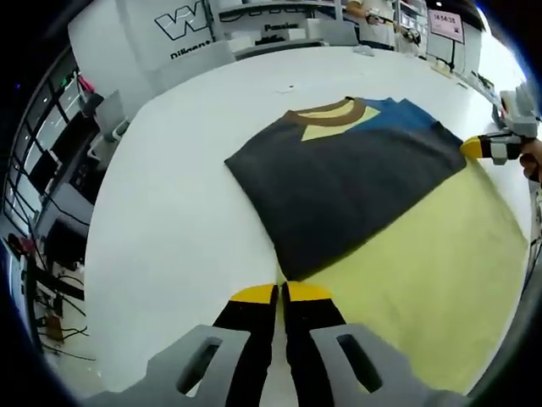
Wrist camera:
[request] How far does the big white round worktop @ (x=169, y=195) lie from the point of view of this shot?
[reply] About 7.7 inches
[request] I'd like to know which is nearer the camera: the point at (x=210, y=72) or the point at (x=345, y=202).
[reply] The point at (x=345, y=202)
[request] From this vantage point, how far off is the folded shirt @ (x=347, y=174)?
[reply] About 6.4 inches
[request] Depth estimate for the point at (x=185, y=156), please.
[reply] About 9.3 inches
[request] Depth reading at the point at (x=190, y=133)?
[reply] About 10.7 inches
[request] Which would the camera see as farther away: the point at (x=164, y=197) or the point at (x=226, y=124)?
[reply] The point at (x=226, y=124)
